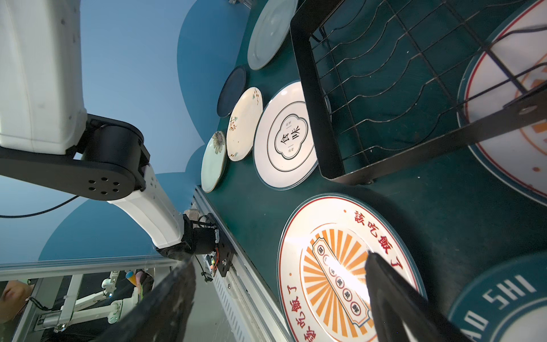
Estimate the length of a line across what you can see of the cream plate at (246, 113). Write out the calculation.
Actual span: about 19.8 cm
Edge pixels: (233, 160), (253, 87)
Apparent span = sqrt((253 - 233)^2 + (160 - 87)^2) = 76 px
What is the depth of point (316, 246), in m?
0.283
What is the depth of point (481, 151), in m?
0.164
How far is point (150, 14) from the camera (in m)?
0.611
